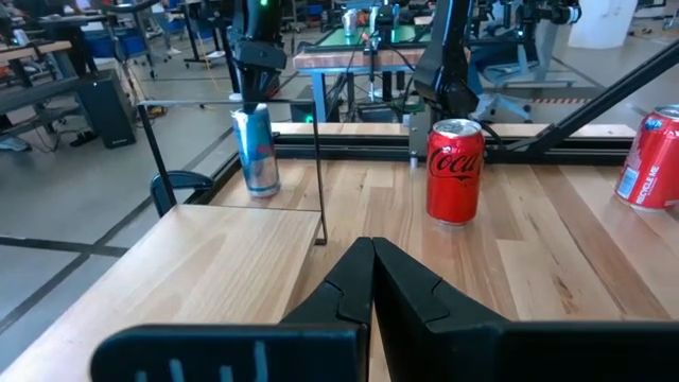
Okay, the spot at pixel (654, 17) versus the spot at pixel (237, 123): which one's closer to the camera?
The spot at pixel (237, 123).
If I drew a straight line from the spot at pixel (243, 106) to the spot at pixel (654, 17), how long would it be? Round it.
Around 265 inches.
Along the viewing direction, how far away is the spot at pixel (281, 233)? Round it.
Around 15 inches.
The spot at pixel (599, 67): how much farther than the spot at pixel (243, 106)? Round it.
Around 134 inches.
